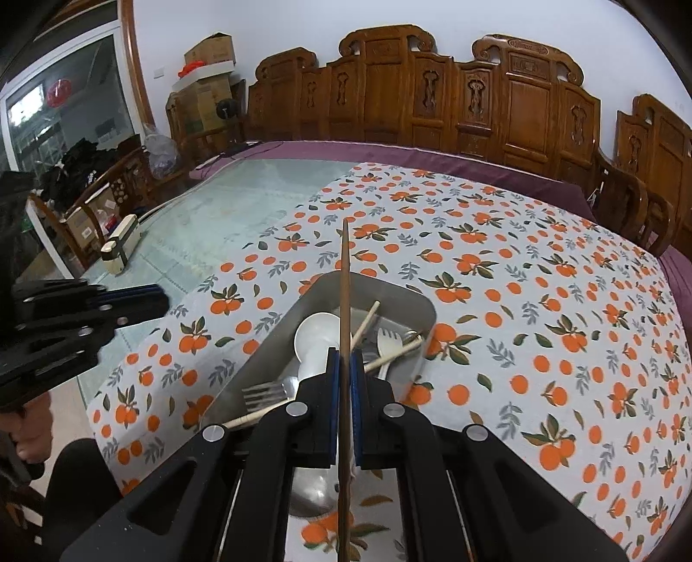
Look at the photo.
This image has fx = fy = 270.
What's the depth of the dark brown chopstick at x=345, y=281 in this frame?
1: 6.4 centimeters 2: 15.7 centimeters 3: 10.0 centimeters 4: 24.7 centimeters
2
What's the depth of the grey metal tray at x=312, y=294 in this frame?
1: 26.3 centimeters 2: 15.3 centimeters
1
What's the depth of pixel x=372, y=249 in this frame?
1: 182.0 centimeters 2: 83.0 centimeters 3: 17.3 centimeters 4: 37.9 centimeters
4
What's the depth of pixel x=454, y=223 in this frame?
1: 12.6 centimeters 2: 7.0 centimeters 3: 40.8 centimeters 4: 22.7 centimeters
3
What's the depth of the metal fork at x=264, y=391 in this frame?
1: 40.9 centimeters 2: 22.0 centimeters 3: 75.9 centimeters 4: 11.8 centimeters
2
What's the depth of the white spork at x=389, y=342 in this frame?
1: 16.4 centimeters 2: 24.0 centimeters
2
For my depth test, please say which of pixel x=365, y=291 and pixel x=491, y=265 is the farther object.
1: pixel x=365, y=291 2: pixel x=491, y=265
2
